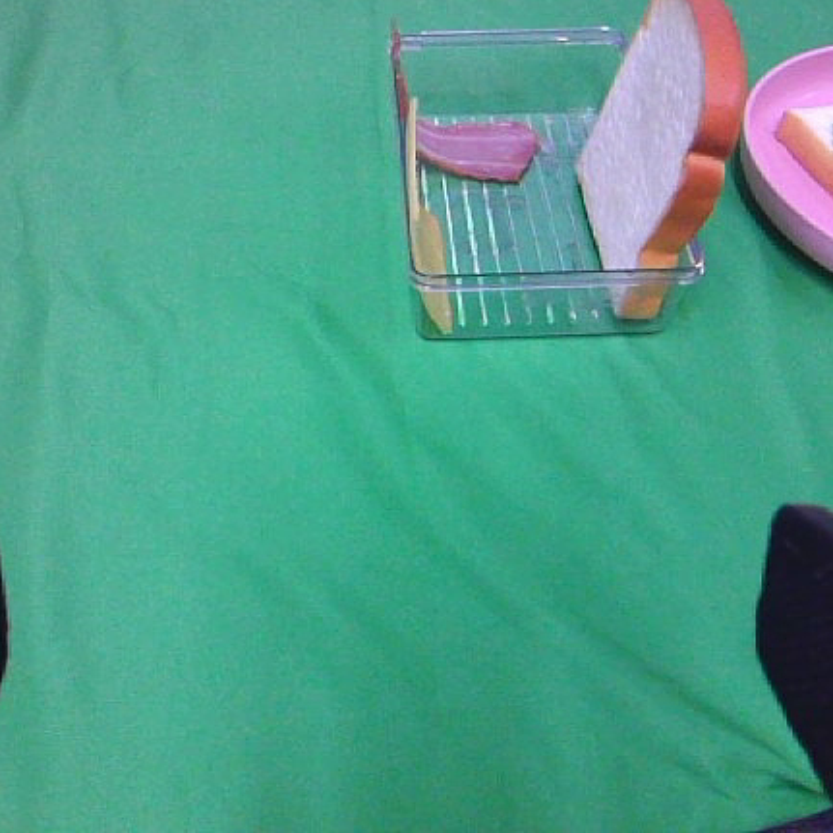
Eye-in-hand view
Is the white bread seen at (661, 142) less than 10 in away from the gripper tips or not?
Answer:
No
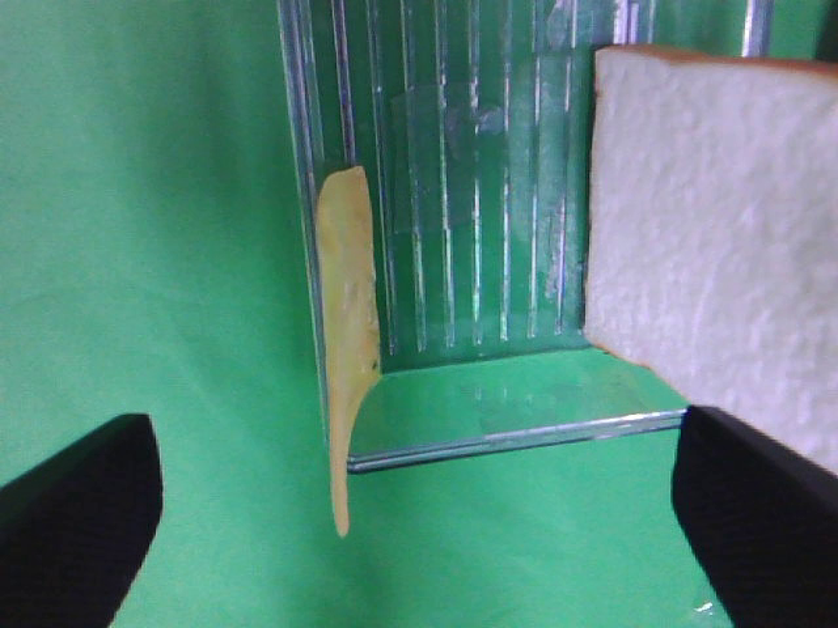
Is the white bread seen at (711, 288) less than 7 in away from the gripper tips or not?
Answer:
Yes
